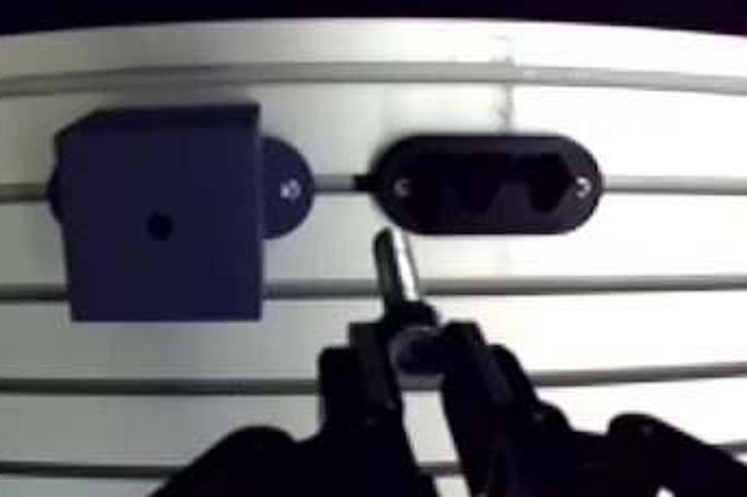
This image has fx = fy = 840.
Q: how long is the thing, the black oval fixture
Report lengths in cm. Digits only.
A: 11.2
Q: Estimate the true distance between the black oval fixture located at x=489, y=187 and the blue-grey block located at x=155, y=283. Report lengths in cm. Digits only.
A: 14.9
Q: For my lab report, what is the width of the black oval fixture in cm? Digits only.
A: 4.4
